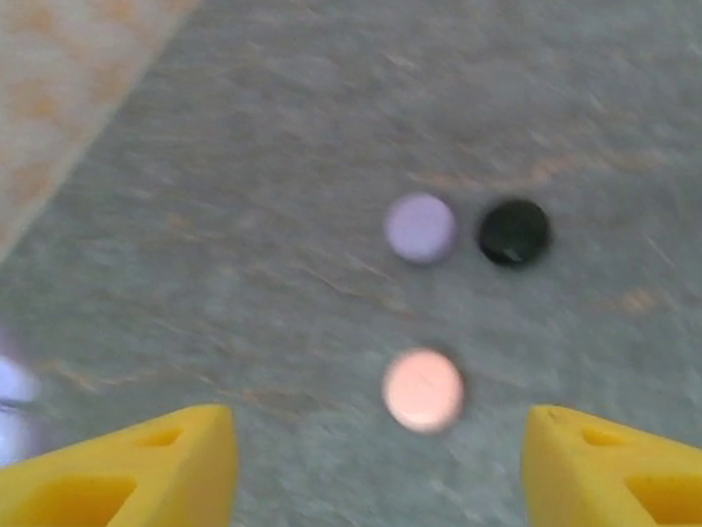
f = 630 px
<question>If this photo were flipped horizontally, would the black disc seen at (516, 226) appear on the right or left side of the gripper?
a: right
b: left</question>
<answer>b: left</answer>
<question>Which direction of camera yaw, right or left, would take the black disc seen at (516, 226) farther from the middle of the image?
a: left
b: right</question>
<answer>a: left</answer>
